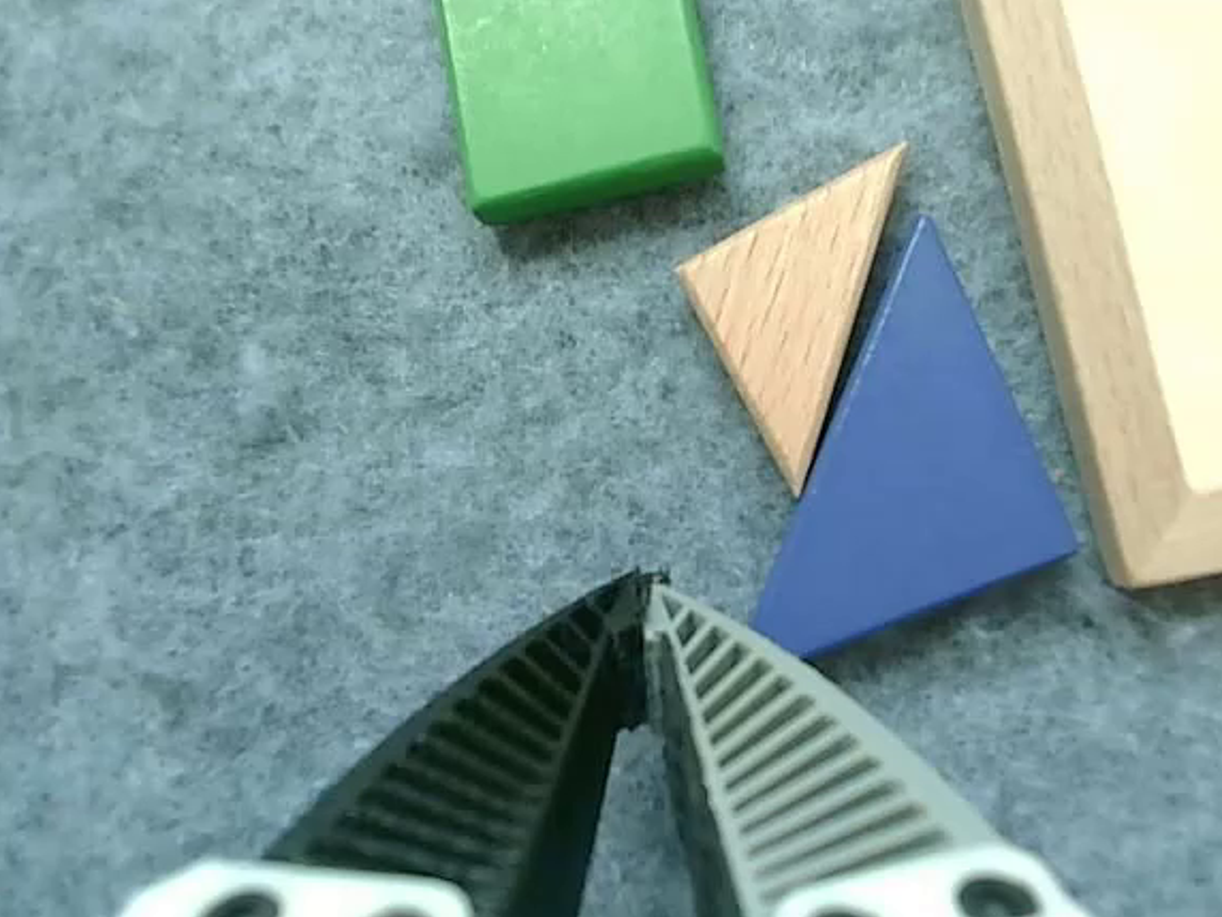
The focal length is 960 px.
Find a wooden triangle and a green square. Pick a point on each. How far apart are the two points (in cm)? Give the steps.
Wooden triangle: pixel (776, 289), depth ≈ 12.4 cm
Green square: pixel (582, 86), depth ≈ 12.9 cm
Gap in the image plane ≈ 3.8 cm
Depth gap = 12.9 - 12.4 = 0.5 cm
Total distance = sqrt(gap in the image plane^2 + depth gap^2) = sqrt(3.8^2 + 0.5^2) = 3.8 cm
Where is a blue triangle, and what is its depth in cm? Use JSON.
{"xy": [928, 503], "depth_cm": 12.0}
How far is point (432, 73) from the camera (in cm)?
14.1
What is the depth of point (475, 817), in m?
0.087
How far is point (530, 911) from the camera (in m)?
0.083
